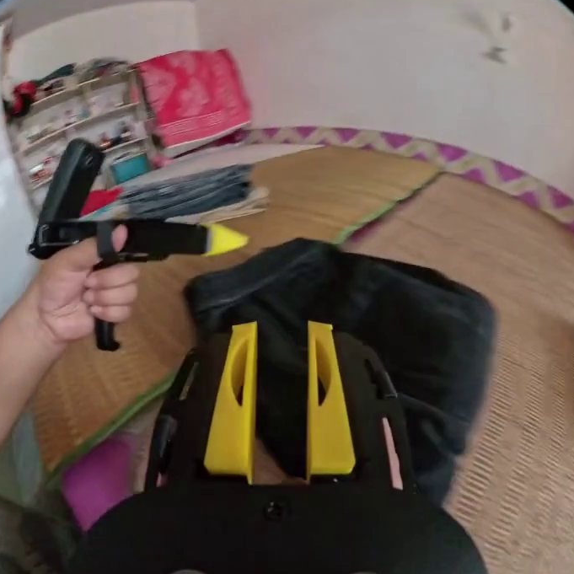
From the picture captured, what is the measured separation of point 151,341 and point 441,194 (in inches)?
50.34

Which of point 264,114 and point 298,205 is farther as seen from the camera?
point 264,114

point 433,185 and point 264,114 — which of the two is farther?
point 264,114

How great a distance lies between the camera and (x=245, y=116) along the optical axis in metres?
2.402

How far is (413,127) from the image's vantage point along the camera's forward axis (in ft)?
4.942

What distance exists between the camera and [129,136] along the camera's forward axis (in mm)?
1981

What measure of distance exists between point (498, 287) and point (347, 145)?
1.967 metres

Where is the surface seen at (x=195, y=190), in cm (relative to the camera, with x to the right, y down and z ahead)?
(-28.5, -31.5, 70.8)

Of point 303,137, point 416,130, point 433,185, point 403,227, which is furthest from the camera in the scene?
point 303,137

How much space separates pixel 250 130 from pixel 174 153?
937mm

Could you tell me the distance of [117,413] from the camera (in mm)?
262

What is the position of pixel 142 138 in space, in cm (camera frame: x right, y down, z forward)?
(-151.9, -165.8, 207.0)

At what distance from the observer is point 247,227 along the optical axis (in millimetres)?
679

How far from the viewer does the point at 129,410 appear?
26.7 centimetres

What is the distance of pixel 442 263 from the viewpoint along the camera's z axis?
52.6 cm

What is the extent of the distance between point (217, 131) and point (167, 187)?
6.998ft

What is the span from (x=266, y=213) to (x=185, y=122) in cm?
218.8

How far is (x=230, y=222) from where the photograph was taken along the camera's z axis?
71.7cm

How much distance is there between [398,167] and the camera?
1322 mm

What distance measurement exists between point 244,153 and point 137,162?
126.3 centimetres

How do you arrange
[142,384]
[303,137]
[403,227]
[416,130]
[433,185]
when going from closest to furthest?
[142,384], [403,227], [433,185], [416,130], [303,137]

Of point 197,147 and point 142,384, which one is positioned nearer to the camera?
point 142,384

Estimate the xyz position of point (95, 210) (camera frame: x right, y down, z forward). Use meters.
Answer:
(-1.321, -0.589, 1.329)
